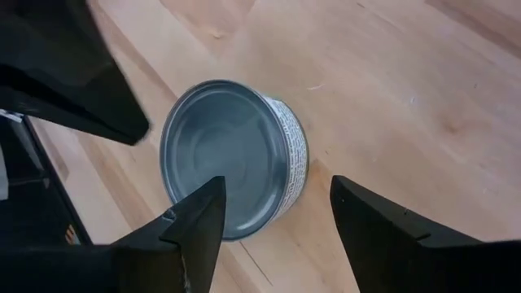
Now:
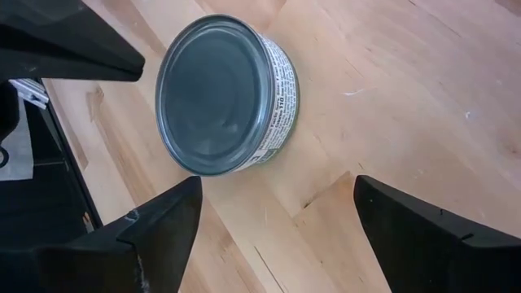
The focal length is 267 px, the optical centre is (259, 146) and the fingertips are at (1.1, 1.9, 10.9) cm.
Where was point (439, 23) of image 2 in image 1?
[383, 21]
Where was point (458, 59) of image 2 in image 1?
[401, 52]
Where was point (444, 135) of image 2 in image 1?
[394, 119]
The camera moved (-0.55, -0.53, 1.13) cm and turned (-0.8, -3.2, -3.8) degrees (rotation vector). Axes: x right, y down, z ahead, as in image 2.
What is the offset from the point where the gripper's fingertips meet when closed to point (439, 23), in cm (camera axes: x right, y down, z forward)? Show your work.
Match in image 1: (383, 21)
Lens distortion: small
Corrected for the turn = (383, 21) rotated by (0.8, 3.2, 3.8) degrees = (411, 22)
Parallax in x = 411 - 439 = -28 px
Pixels from centre = 411 - 259 = 152 px
Depth = (focal length * move right - pixels from centre * move ahead) / parallax = (267 * (-0.55) - 152 * 1.13) / (-28) = (-146.85 - 171.76) / (-28) = -318.61 / (-28) = 11.4 cm
Right of the camera = (x - centre x) * depth / focal length = (439 - 259) * 11.4 / 267 = 7.7 cm
Down from the camera = (y - centre y) * depth / focal length = (23 - 146) * 11.4 / 267 = -5.3 cm
From the fingertips = (right, down, depth) - fingertips = (7.7, -5.3, 11.4) - (1.1, 1.9, 10.9) = (6.6, -7.2, 0.5) cm
Would the fingertips close on that exact spot? no
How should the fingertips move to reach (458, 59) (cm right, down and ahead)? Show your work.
Match in image 1: (401, 52)
Lens distortion: small
Corrected for the turn = (401, 52) rotated by (0.8, 3.2, 3.8) degrees = (428, 55)
Parallax in x = 428 - 458 = -30 px
Pixels from centre = 428 - 259 = 169 px
Depth = (focal length * move right - pixels from centre * move ahead) / parallax = (267 * (-0.55) - 169 * 1.13) / (-30) = (-146.85 - 190.97) / (-30) = -337.82 / (-30) = 11.3 cm
Right of the camera: about 8.6 cm
Down from the camera: about -3.7 cm
From the fingertips = (right, down, depth) - fingertips = (8.6, -3.7, 11.3) - (1.1, 1.9, 10.9) = (7.5, -5.6, 0.4) cm
Would the fingertips close on that exact spot? no
